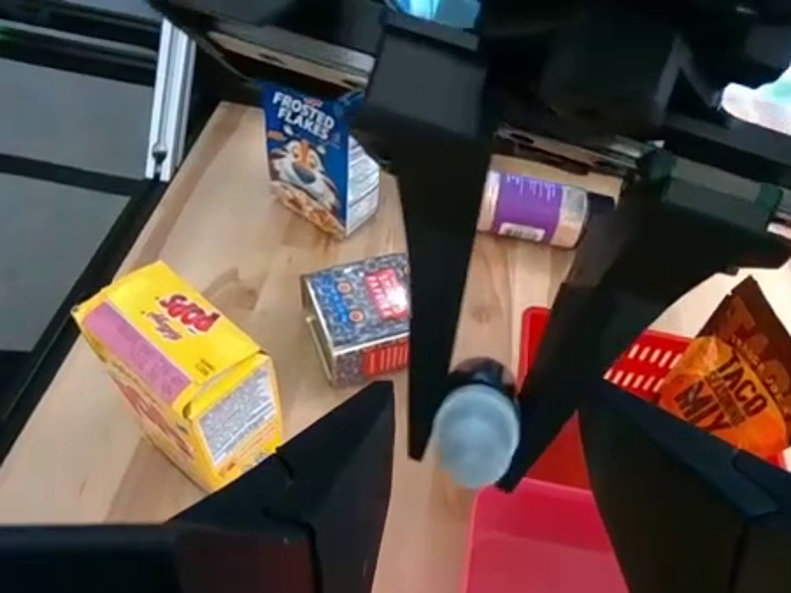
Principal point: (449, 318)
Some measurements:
Question: Using a camera-centered coordinate system with x right, y down, z forward, where is the taco packet, in centimeters?
Answer: (16.1, 4.5, 30.5)

Question: With the camera at the origin and axes x right, y down, z forward, what are the coordinates of the purple jar in centimeters?
Answer: (6.1, -8.2, 42.9)

